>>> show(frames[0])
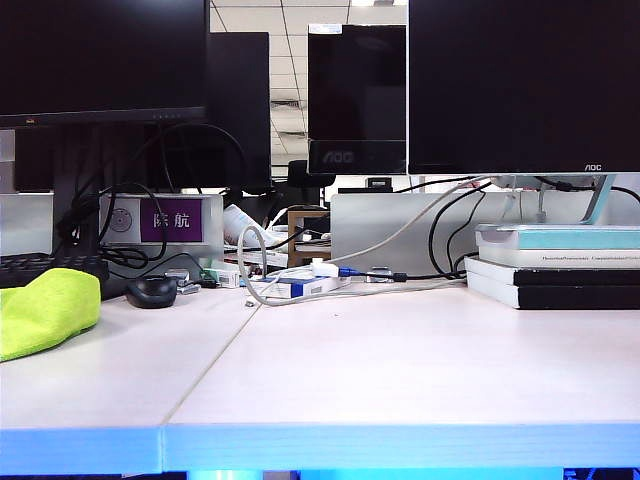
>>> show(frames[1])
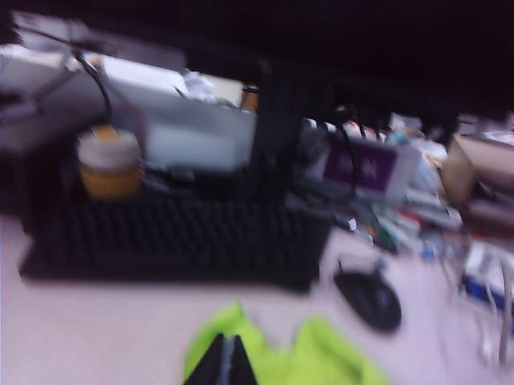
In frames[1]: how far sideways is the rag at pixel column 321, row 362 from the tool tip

Right 6.4 cm

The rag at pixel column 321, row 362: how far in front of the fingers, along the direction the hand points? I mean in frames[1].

17.0 cm

